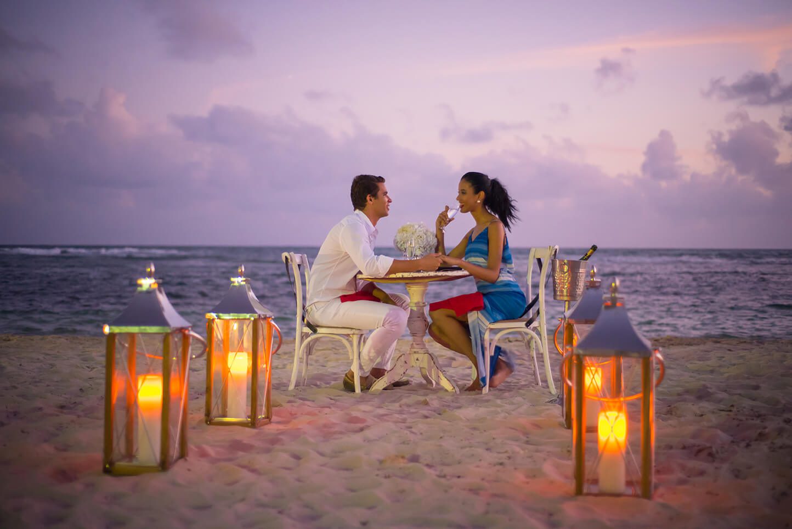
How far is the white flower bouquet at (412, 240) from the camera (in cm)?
484.0
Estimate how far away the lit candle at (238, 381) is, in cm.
358.8
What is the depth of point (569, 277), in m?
3.898
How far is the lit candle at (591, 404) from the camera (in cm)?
286.3
